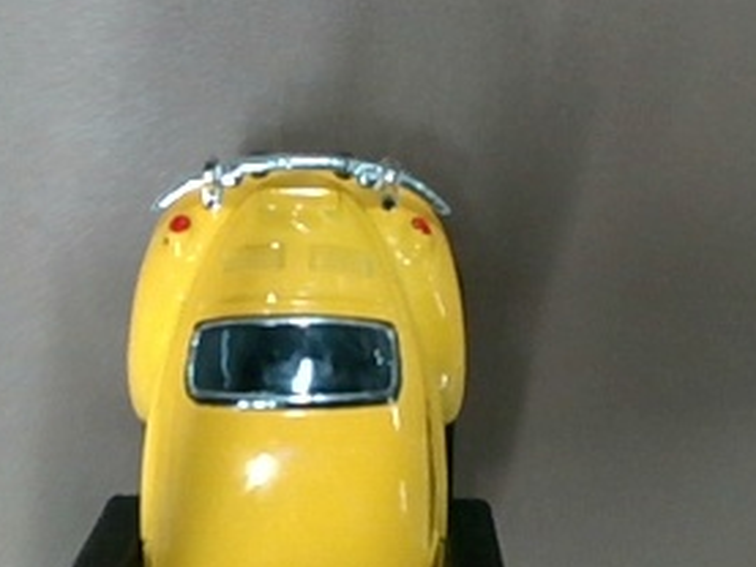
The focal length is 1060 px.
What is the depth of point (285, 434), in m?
0.140
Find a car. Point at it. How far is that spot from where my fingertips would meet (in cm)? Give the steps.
Where the fingertips would meet: at (296, 558), depth ~ 16.4 cm
Car: at (296, 312), depth ~ 14.5 cm
Ahead = object depth - fingertip depth = 14.5 - 16.4 = -1.9 cm
Right of the fingertips ~ 0.1 cm
Down from the fingertips ~ -4.1 cm
Straight-line distance = sqrt(ahead**2 + right**2 + down**2) = sqrt((-1.9)**2 + 0.1**2 + (-4.1)**2) = 4.5 cm
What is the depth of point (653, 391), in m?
0.196
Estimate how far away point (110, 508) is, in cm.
15.6
